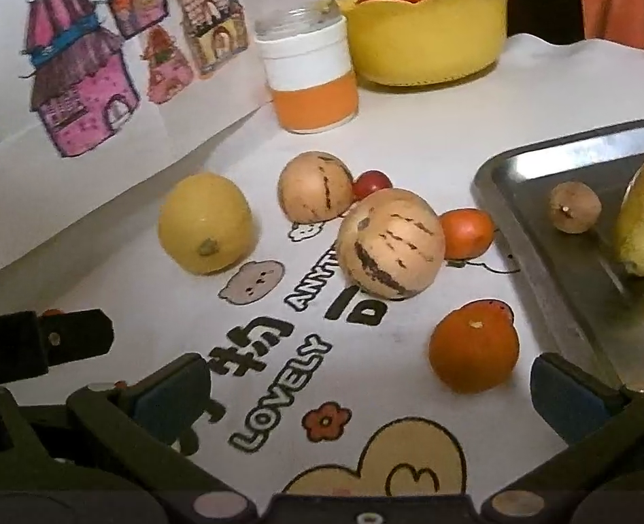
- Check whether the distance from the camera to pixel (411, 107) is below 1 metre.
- Yes
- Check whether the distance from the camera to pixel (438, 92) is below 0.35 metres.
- No
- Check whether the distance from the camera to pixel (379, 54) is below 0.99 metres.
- Yes
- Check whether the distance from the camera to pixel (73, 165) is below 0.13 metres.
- No
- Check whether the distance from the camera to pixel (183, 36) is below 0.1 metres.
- No
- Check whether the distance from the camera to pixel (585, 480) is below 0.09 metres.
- Yes
